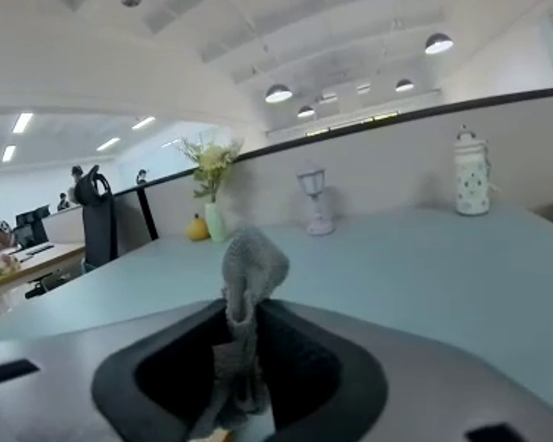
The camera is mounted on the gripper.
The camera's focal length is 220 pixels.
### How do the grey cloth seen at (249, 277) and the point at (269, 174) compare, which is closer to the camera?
The grey cloth seen at (249, 277)

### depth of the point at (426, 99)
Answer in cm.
417.2cm

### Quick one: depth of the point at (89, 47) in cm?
156.3cm

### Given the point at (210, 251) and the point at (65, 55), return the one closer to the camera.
The point at (210, 251)

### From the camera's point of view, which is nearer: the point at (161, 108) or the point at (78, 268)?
The point at (78, 268)

